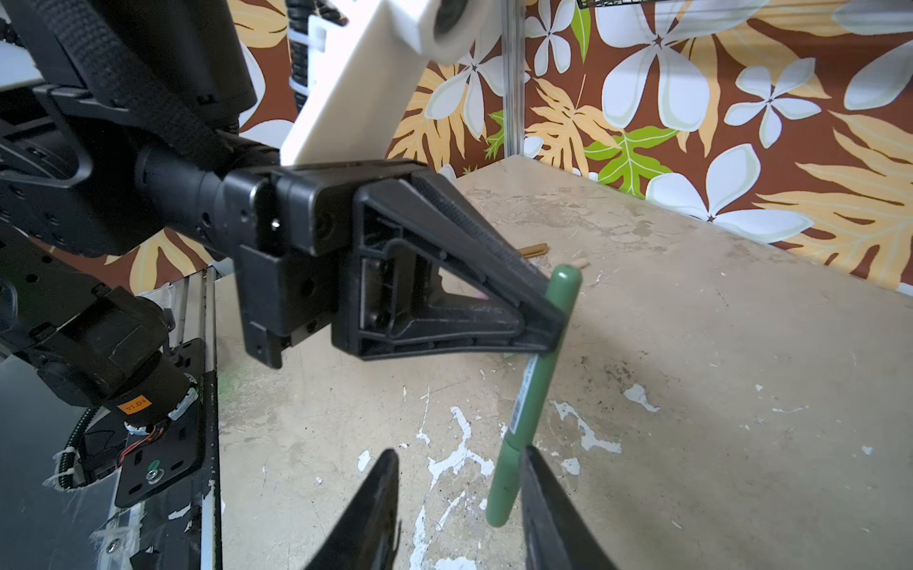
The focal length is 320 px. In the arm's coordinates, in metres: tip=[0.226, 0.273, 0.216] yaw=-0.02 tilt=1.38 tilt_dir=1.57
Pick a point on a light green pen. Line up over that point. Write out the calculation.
Light green pen: at (566, 281)
Where the gripper would land: below the image
Gap right in the image ≈ 0.043 m
Gap up in the image ≈ 0.043 m
Image right, in the arm's axes = (cos(yaw), sin(yaw)) = (cos(-0.02), sin(-0.02)) = (1.000, -0.020)
Image up, in the arm's axes = (-sin(yaw), cos(yaw)) = (0.020, 1.000)
Move = gap right × image right + gap up × image up = 0.043 × (1.000, -0.020) + 0.043 × (0.020, 1.000) = (0.044, 0.042) m
Goal = tip + move = (0.226, 0.273) + (0.044, 0.042) = (0.270, 0.315) m
Length of the move = √(0.044² + 0.042²) = 0.061 m
Lined up to begin with (within 0.02 m)? 0.061 ≥ 0.02, so no
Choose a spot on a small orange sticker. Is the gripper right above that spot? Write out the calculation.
Small orange sticker: at (138, 404)
Where the gripper would land: below the image
Gap right in the image ≈ -0.343 m
Gap up in the image ≈ 0.146 m
Image right, in the arm's axes = (cos(yaw), sin(yaw)) = (cos(-0.02), sin(-0.02)) = (1.000, -0.020)
Image up, in the arm's axes = (-sin(yaw), cos(yaw)) = (0.020, 1.000)
Move = gap right × image right + gap up × image up = -0.343 × (1.000, -0.020) + 0.146 × (0.020, 1.000) = (-0.340, 0.153) m
Goal = tip + move = (0.226, 0.273) + (-0.340, 0.153) = (-0.114, 0.426) m
Length of the move = √((-0.340)² + 0.153²) = 0.373 m
Lined up (within 0.02 m)? 0.373 ≥ 0.02, so no
